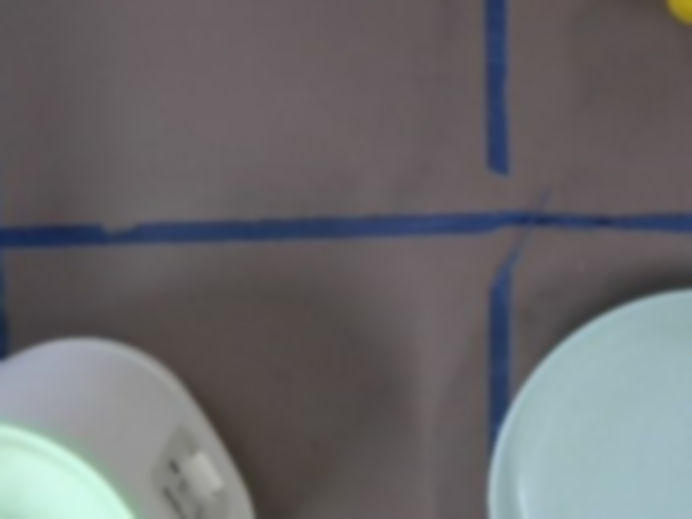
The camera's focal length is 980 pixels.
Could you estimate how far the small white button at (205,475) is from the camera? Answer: 42.2 cm
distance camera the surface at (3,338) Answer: 48.8 cm
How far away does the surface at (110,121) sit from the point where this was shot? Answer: 46.6 cm
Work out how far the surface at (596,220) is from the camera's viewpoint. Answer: 46.2 cm
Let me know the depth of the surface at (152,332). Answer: 48.4 cm
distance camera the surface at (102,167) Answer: 47.1 cm
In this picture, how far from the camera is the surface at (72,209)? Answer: 47.5 cm
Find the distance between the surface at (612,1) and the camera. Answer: 44.3 cm
